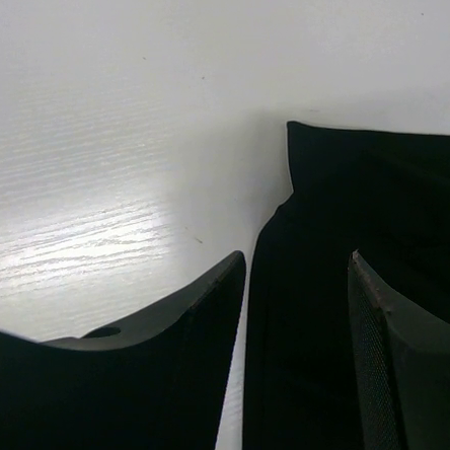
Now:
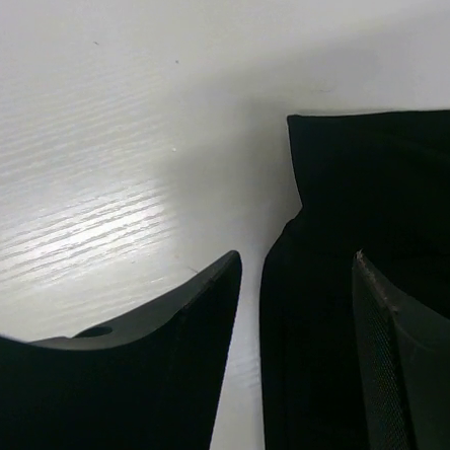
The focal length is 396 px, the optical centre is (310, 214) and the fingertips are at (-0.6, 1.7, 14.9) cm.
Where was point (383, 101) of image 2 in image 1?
[361, 122]
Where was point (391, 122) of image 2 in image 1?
[366, 137]
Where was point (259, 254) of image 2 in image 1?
[255, 229]
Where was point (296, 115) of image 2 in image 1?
[294, 121]
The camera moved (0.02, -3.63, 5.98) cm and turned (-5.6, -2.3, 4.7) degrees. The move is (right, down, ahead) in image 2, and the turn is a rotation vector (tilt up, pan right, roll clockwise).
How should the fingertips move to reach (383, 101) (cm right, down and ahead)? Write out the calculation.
Match in image 1: (361, 122)
Lens distortion: small
Without the rotation = (361, 122) rotated by (5.6, 2.3, -4.7) degrees = (369, 75)
Disparity in y = 75 - 101 = -26 px
Pixels from centre = 75 - 214 = -139 px
Depth = (focal length * move down - pixels from centre * move ahead) / disparity = (396 * (-3.63) - (-139) * 5.98) / (-26) = (-1437.48 - (-831.22)) / (-26) = -606.26 / (-26) = 23.3 cm
Right of the camera = (x - centre x) * depth / focal length = (383 - 310) * 23.3 / 396 = 4.3 cm
Down from the camera = (y - centre y) * depth / focal length = (101 - 214) * 23.3 / 396 = -6.6 cm
From the fingertips = (right, down, depth) - fingertips = (4.3, -6.6, 23.3) - (-0.6, 1.7, 14.9) = (4.9, -8.3, 8.4) cm
Between the fingers? no
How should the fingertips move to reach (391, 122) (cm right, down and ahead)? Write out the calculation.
Match in image 1: (366, 137)
Lens distortion: small
Without the rotation = (366, 137) rotated by (5.6, 2.3, -4.7) degrees = (376, 90)
Disparity in y = 90 - 122 = -32 px
Pixels from centre = 90 - 214 = -124 px
Depth = (focal length * move down - pixels from centre * move ahead) / disparity = (396 * (-3.63) - (-124) * 5.98) / (-32) = (-1437.48 - (-741.52)) / (-32) = -695.96 / (-32) = 21.7 cm
Right of the camera = (x - centre x) * depth / focal length = (391 - 310) * 21.7 / 396 = 4.4 cm
Down from the camera = (y - centre y) * depth / focal length = (122 - 214) * 21.7 / 396 = -5.0 cm
From the fingertips = (right, down, depth) - fingertips = (4.4, -5.0, 21.7) - (-0.6, 1.7, 14.9) = (5.0, -6.7, 6.8) cm
Between the fingers? no
